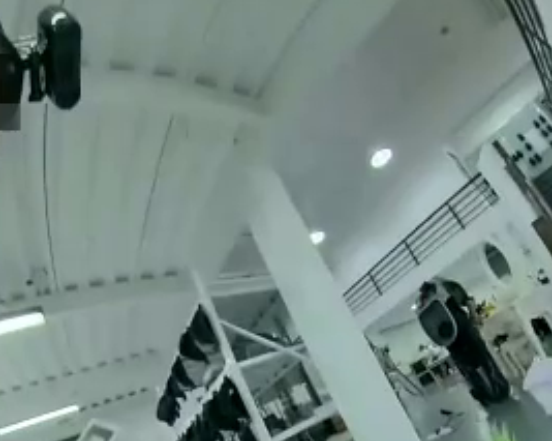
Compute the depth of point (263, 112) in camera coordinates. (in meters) ~2.10 m.
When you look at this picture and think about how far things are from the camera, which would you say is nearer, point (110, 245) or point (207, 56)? Point (207, 56).
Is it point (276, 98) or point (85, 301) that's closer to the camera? Point (276, 98).
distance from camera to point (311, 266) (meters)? ~1.82 m.
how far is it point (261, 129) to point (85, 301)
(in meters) ~2.05 m.
